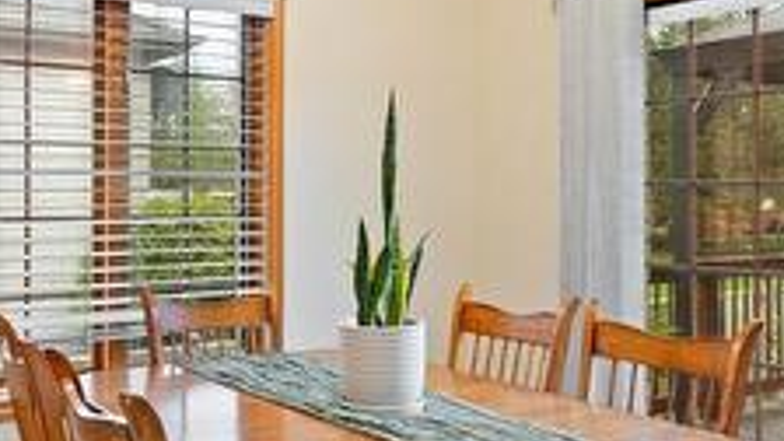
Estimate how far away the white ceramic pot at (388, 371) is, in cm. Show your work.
Opposite edges: (382, 325), (382, 410)
Physical size ≈ 19.5 cm
Size in the image = 410 - 325 = 85 px
Focal length ≈ 940 px
Depth = focal length * physical size / size in the image = 940 * 19.5 / 85 = 215.6 cm
